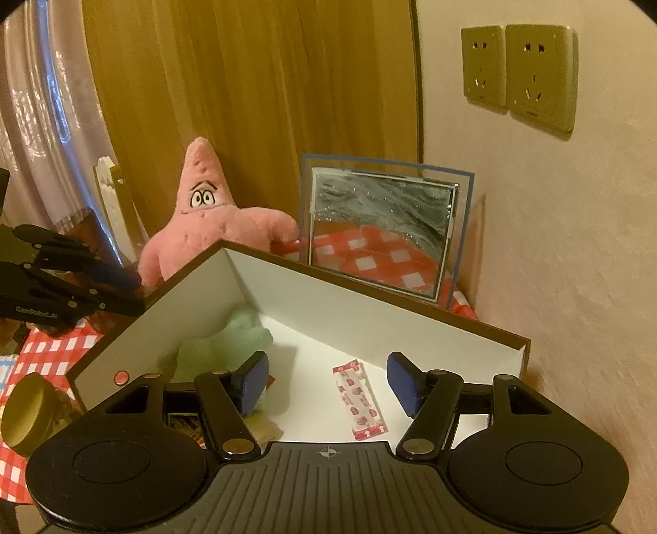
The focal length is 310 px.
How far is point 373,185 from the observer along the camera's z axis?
347mm

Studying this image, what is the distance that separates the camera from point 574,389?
18.6 cm

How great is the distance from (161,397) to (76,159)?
1.664 m

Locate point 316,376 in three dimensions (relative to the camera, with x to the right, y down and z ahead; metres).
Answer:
(-0.012, 0.102, 0.328)

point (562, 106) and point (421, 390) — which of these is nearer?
point (421, 390)

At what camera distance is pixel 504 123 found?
0.232 meters

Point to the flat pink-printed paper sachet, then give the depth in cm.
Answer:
[359,401], 29.8 cm

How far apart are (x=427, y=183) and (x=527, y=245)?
128 millimetres

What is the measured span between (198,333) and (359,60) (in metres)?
0.437

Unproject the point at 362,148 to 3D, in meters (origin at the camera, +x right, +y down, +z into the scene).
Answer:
(0.054, -0.213, 0.452)

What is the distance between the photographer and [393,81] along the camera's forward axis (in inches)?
15.07

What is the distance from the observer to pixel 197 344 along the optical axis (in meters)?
0.321

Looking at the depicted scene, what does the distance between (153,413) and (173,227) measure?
0.368 meters

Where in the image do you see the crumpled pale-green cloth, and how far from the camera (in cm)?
(222, 349), 31.2 cm

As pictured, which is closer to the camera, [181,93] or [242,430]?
[242,430]

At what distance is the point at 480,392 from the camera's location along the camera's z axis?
0.292 feet

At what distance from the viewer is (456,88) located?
0.977 feet

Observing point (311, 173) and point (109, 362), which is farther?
point (311, 173)

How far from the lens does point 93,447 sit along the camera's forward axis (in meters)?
0.046
